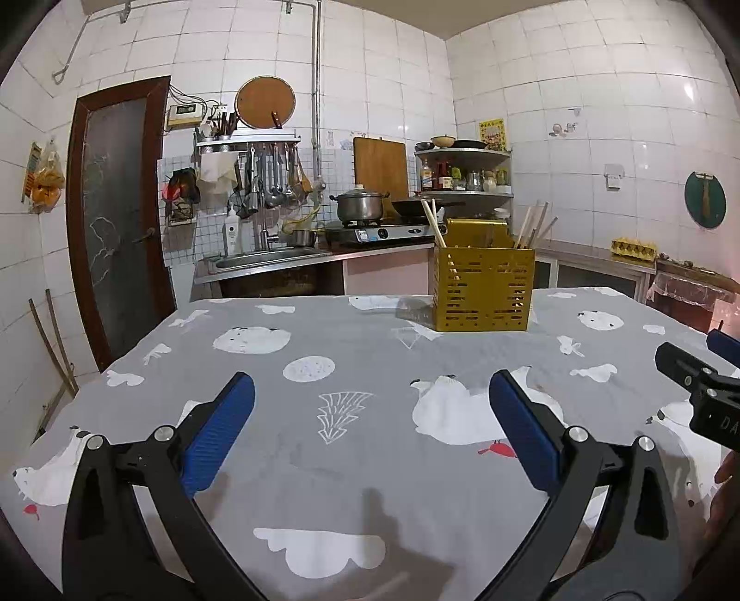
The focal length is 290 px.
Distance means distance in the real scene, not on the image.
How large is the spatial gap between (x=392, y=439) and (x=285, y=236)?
1480mm

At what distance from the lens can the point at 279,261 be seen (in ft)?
3.494

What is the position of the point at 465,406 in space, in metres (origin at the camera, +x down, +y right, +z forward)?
(0.106, 0.092, 0.248)

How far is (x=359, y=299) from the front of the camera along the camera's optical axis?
21.72 inches

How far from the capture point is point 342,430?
0.225m

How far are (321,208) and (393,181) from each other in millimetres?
576

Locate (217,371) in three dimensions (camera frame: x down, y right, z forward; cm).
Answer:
(9.3, -18.7, 30.7)

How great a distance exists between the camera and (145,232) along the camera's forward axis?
1145 mm

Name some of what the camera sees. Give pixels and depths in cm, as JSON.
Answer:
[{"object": "table", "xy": [352, 333], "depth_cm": 41.8}]

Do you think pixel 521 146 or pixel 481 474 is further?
pixel 521 146

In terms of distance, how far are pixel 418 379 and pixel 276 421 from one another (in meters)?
0.155

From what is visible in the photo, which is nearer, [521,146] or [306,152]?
[306,152]

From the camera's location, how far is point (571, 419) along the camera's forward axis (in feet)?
0.658

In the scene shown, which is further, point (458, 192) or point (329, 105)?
point (458, 192)

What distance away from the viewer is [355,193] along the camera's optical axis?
4.528 ft

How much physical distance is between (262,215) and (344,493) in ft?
4.891

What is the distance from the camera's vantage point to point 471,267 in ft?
1.270

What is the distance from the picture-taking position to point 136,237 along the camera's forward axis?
1.117 meters
